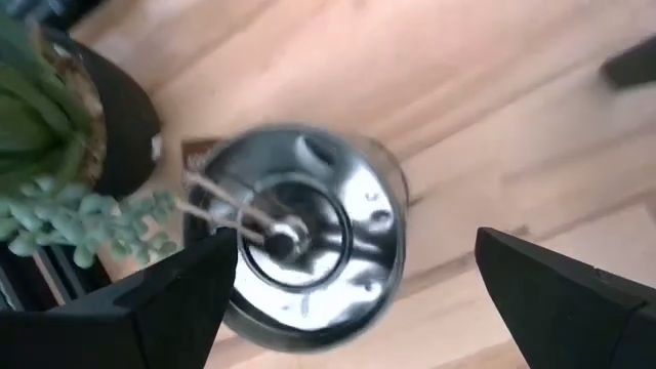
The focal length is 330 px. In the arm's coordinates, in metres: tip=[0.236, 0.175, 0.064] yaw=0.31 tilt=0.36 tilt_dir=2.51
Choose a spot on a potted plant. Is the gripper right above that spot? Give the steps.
Potted plant: at (80, 127)
Going straight down, the gripper lands at: (380, 213)
Gap right in the picture ~ -0.123 m
Gap up in the picture ~ 0.043 m
Picture right, in the arm's axes = (cos(yaw), sin(yaw)) = (cos(0.31), sin(0.31)) = (0.952, 0.305)
Picture up, in the arm's axes = (-sin(yaw), cos(yaw)) = (-0.305, 0.952)
Move = gap right * picture right + gap up * picture up = -0.123 * (0.952, 0.305) + 0.043 * (-0.305, 0.952) = (-0.130, 0.003) m
Goal = tip + move = (0.236, 0.175) + (-0.130, 0.003) = (0.106, 0.178) m
Length of the move = sqrt((-0.130)**2 + 0.003**2) = 0.130 m
Lined up (within 0.02 m)? 0.130 >= 0.02, so no
